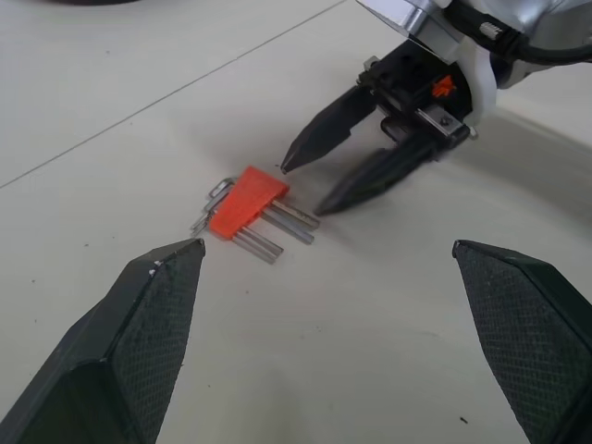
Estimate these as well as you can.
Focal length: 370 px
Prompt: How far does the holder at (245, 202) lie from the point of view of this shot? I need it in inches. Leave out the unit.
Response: 8.5

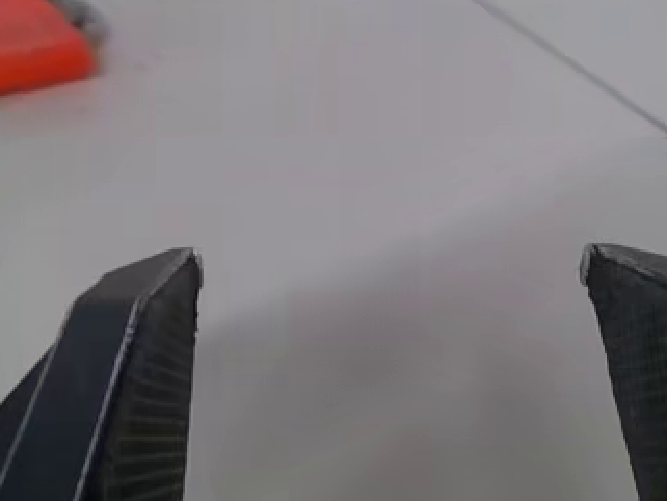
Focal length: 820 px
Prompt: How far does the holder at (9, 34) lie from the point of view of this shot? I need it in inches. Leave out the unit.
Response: 7.8

